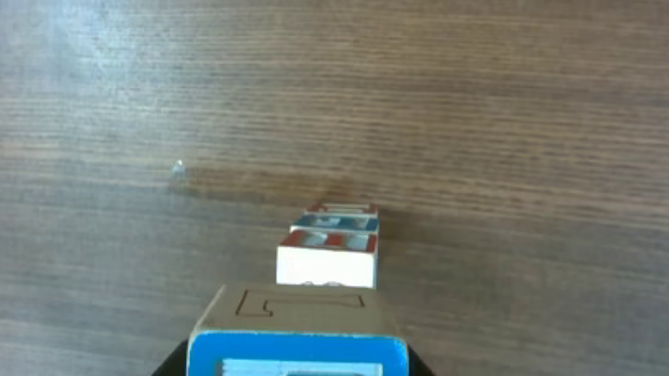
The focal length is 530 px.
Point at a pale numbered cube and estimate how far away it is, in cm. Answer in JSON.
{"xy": [324, 257], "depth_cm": 16.1}
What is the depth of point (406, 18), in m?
0.239
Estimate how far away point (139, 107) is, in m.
0.266
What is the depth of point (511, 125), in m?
0.233
